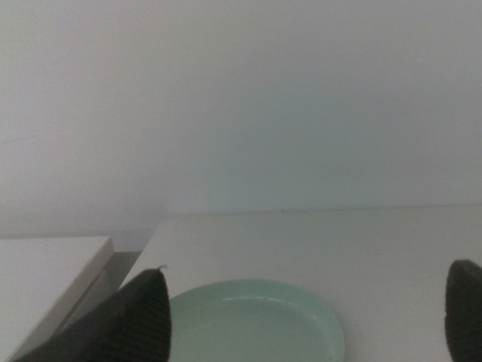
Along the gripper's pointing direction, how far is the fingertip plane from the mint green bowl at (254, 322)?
Approx. 245 millimeters.

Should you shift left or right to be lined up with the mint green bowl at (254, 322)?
left

